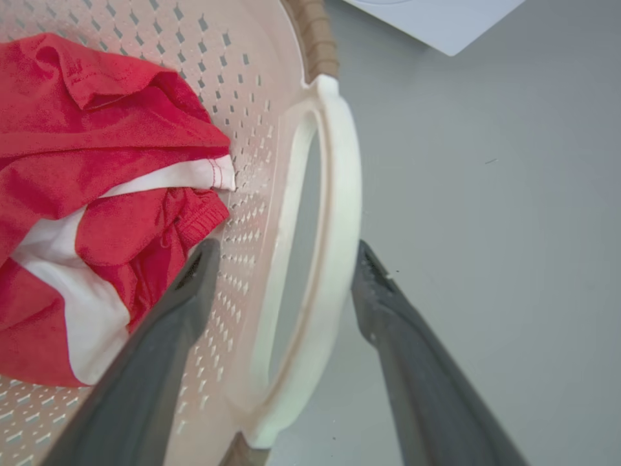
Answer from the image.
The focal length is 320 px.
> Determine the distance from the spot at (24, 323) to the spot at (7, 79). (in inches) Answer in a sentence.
Taking depth into account, the spot at (24, 323) and the spot at (7, 79) are 5.8 inches apart.
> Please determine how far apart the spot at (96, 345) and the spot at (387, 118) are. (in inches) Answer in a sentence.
In the real scene, the spot at (96, 345) and the spot at (387, 118) are separated by 13.3 inches, point to point.
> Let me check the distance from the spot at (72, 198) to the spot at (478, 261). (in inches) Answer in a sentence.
Measured in 3D, the distance from the spot at (72, 198) to the spot at (478, 261) is 15.2 inches.
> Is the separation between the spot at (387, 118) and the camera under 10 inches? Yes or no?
No.
